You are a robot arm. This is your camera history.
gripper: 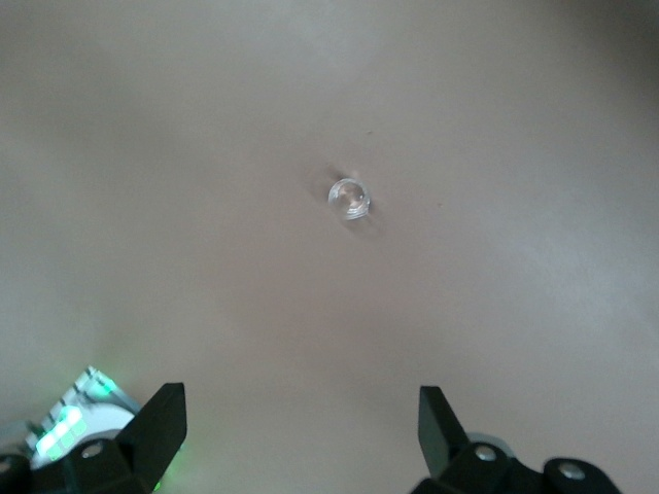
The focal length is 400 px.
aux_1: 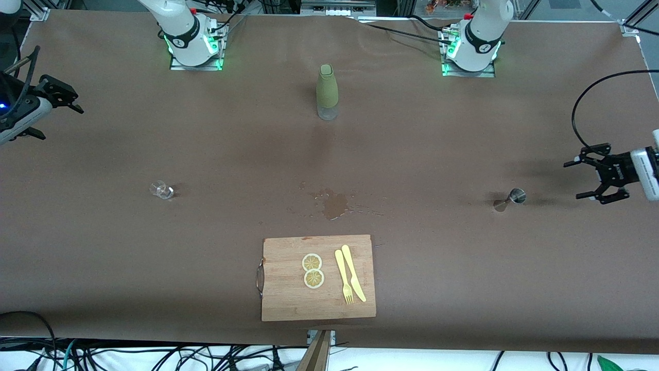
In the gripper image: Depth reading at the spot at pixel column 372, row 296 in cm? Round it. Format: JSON {"estimate_cm": 56}
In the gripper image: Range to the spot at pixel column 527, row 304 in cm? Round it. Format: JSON {"estimate_cm": 54}
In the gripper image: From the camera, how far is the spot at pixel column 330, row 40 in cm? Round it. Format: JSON {"estimate_cm": 49}
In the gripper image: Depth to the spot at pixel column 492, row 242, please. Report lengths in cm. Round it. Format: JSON {"estimate_cm": 53}
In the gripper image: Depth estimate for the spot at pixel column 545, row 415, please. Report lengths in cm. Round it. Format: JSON {"estimate_cm": 57}
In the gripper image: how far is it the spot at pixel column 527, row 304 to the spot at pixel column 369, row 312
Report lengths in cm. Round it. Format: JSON {"estimate_cm": 22}
